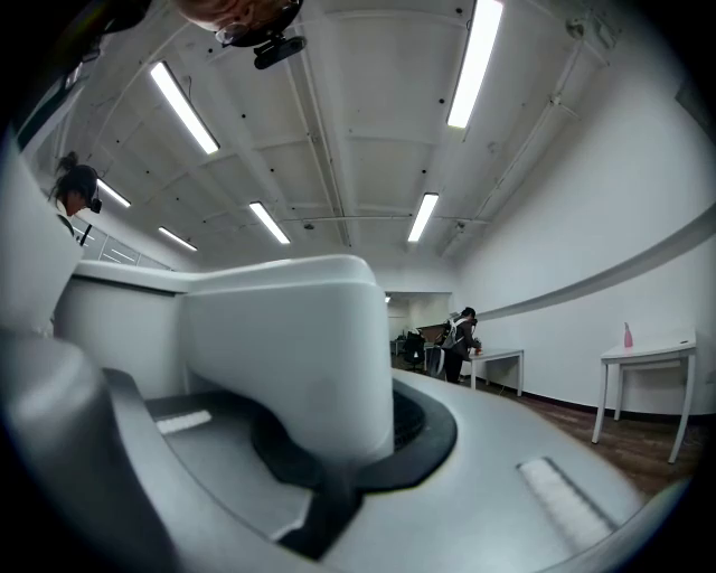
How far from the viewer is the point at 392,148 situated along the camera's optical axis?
1.799m

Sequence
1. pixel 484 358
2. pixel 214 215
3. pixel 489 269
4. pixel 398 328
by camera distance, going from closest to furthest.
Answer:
1. pixel 484 358
2. pixel 489 269
3. pixel 214 215
4. pixel 398 328

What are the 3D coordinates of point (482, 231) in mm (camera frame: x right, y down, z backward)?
(2230, -947, -2664)

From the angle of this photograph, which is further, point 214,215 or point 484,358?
point 214,215

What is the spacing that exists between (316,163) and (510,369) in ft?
13.604

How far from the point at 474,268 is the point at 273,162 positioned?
3999mm

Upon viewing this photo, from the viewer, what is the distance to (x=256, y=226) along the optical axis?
11.853 feet

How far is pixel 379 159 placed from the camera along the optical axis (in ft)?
6.515

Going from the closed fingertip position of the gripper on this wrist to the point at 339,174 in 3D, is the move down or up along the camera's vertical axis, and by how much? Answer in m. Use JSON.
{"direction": "up", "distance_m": 1.563}

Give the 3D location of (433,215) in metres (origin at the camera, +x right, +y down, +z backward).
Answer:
(1.299, -1.216, -2.818)

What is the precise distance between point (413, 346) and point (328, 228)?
3.485 m

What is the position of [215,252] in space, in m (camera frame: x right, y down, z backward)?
(-4.346, -0.891, -4.052)

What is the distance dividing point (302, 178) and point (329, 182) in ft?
1.539

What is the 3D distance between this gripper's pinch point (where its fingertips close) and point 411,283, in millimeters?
3850

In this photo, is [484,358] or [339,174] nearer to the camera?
[484,358]

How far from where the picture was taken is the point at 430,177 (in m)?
2.082

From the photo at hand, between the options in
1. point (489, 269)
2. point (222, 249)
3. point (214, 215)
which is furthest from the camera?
point (222, 249)

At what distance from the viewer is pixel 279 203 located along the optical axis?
278.3 centimetres

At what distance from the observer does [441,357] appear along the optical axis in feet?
6.503

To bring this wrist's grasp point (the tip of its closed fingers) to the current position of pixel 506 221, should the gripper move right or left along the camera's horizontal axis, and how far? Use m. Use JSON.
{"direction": "right", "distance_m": 2.216}

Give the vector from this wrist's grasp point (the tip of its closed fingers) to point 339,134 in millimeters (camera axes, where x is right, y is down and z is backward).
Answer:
(-254, -1776, -1488)

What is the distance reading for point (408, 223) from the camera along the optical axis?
3.195 meters

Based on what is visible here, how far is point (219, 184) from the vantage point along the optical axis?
2345mm

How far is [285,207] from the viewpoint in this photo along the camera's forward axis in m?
2.972

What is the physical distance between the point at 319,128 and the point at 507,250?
3015mm

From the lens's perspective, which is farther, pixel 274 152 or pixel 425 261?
pixel 425 261

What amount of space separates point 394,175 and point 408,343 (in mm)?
3700
